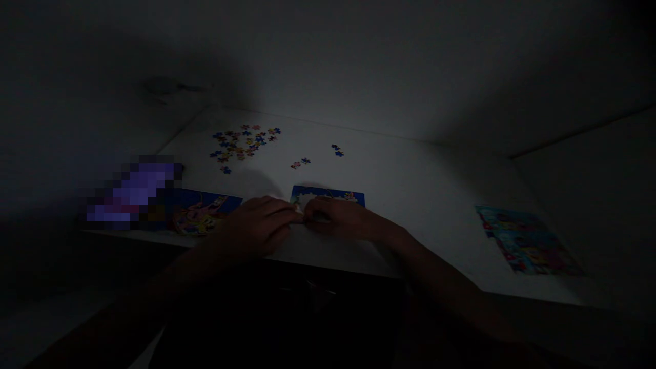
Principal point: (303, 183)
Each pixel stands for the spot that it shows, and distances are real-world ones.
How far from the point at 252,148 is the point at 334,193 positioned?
234 mm

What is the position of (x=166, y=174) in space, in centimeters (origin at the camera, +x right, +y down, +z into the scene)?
(-26.8, -2.4, 31.3)

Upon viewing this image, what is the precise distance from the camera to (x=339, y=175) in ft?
1.19

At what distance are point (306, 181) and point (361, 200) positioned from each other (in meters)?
0.12

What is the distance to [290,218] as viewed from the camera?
207 mm

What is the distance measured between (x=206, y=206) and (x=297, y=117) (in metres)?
0.35

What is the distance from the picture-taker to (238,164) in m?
0.34

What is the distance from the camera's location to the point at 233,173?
1.085ft

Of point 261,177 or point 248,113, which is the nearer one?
point 261,177

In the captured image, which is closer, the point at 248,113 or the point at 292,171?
the point at 292,171

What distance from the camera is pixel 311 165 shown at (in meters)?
0.37

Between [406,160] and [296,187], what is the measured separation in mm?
288

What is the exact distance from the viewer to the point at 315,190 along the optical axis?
0.33m

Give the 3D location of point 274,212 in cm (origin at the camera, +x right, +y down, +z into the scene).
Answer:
(-3.6, 4.8, 20.0)

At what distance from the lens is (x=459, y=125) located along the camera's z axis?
0.39m

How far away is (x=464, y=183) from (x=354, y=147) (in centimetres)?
29.2

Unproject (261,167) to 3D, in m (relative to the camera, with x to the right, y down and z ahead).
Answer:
(-0.091, -0.048, 0.350)

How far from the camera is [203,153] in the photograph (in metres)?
0.35

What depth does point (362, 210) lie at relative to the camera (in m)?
0.26

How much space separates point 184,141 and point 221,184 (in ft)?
0.59
